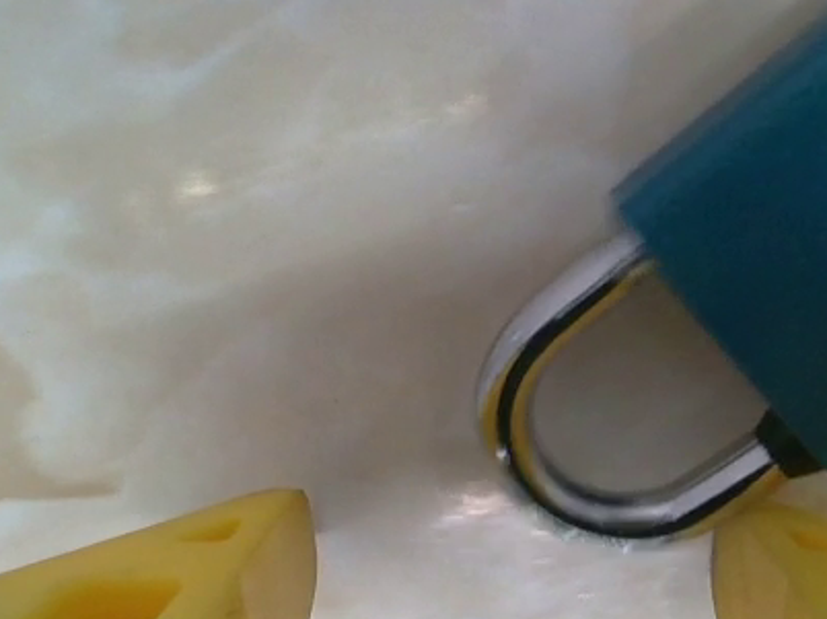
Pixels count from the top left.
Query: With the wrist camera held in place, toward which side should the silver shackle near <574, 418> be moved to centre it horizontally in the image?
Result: left
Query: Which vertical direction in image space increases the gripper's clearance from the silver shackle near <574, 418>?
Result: down
